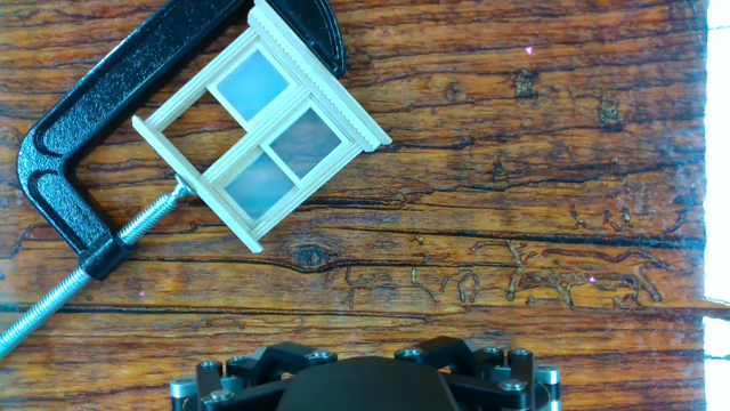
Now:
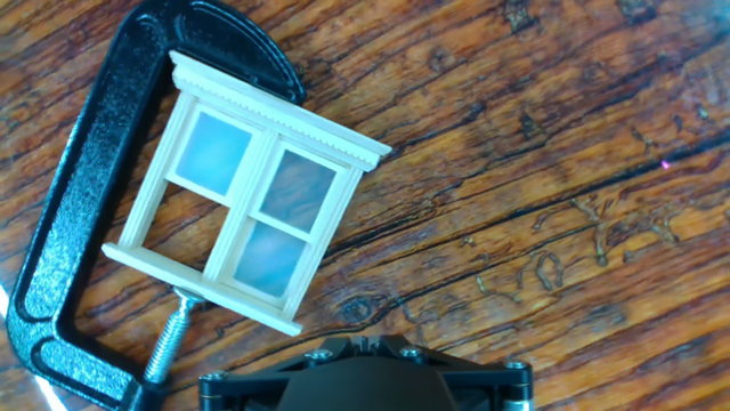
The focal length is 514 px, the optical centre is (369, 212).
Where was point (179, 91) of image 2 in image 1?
[248, 26]
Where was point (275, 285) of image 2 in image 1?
[255, 209]
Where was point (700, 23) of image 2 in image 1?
[650, 149]
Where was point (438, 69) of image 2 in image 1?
[450, 99]
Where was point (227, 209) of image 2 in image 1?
[244, 133]
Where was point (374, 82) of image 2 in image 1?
[399, 87]
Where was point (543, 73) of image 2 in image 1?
[524, 137]
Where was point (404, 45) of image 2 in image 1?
[432, 69]
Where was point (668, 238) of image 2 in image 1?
[566, 300]
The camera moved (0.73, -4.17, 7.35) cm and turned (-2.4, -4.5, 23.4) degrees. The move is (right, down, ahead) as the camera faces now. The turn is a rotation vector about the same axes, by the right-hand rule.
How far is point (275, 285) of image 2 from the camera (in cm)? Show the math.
Match in image 1: (255, 209)
Lens distortion: small
Without the rotation = (255, 209) rotated by (2.4, 4.5, -23.4) degrees = (299, 225)
Disparity in y = 225 - 285 = -60 px
Pixels from centre = 225 - 212 = 13 px
Depth = (focal length * move down - pixels from centre * move ahead) / disparity = (514 * (-4.17) - 13 * 7.35) / (-60) = (-2143.38 - 95.55) / (-60) = -2238.93 / (-60) = 37.3 cm
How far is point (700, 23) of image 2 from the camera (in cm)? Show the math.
Match in image 1: (650, 149)
Lens distortion: small
Without the rotation = (650, 149) rotated by (2.4, 4.5, -23.4) degrees = (651, 3)
Disparity in x = 651 - 700 = -49 px
Pixels from centre = 651 - 369 = 282 px
Depth = (focal length * move right - pixels from centre * move ahead) / disparity = (514 * 0.73 - 282 * 7.35) / (-49) = (375.22 - 2072.7) / (-49) = -1697.48 / (-49) = 34.6 cm
